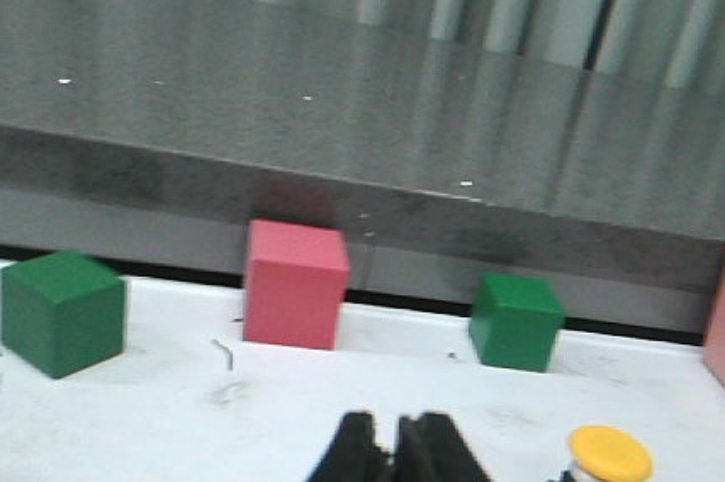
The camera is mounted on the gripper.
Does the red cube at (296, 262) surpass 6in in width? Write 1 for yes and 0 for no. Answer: 0
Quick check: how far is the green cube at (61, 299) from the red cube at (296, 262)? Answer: 5.3in.
